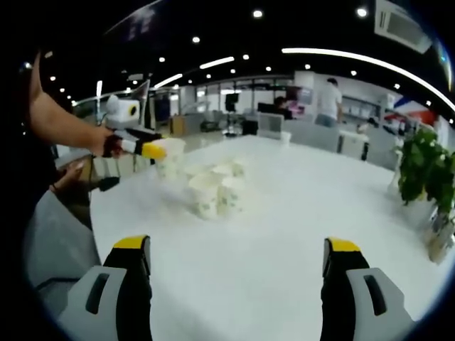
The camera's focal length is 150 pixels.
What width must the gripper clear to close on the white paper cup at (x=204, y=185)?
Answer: Around 5.5 cm, I'd say.
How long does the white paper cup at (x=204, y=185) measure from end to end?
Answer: It measures roughly 10.8 cm.
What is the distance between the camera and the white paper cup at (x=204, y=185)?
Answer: Depth: 32.7 cm.
